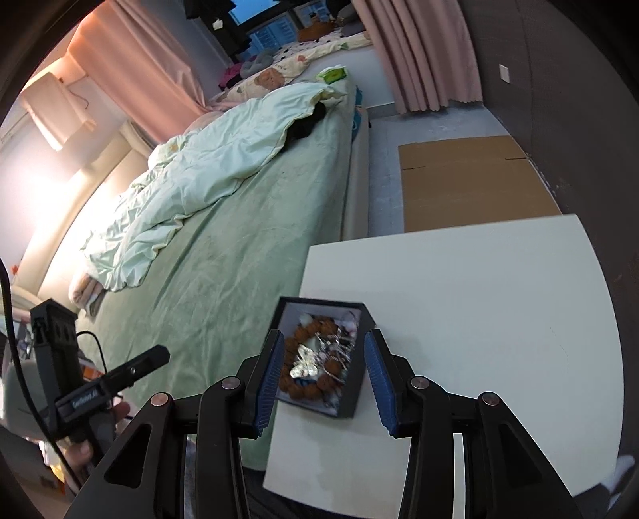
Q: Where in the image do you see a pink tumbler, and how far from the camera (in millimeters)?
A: This photo doesn't show any pink tumbler.
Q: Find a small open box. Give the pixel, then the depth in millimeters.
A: column 352, row 403, 222 mm
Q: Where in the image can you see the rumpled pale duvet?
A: column 208, row 160
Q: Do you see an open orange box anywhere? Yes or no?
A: No.
